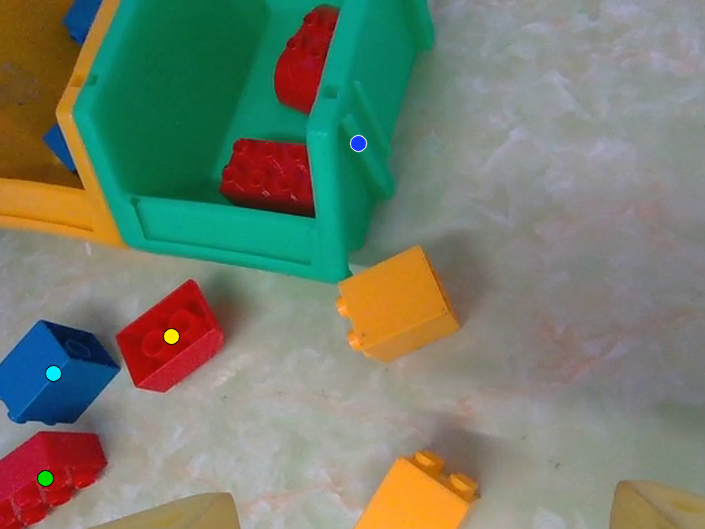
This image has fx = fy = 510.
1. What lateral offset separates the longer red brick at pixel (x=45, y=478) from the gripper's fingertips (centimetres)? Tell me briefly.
I'd say 16.9 cm to the left.
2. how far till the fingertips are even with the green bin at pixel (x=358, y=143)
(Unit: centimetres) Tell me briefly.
Looks like 13.9 cm.
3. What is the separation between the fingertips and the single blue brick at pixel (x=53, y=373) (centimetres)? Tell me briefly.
Around 22.5 cm, I'd say.
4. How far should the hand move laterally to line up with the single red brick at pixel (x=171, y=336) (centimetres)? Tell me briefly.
Roughly 11.8 cm to the left.
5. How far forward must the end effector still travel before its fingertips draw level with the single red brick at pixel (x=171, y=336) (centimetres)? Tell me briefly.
Around 14.5 cm forward.
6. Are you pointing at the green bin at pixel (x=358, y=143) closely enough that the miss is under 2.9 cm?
no
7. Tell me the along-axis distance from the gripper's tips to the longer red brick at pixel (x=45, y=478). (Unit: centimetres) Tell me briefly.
Roughly 10.5 cm ahead of the tips.
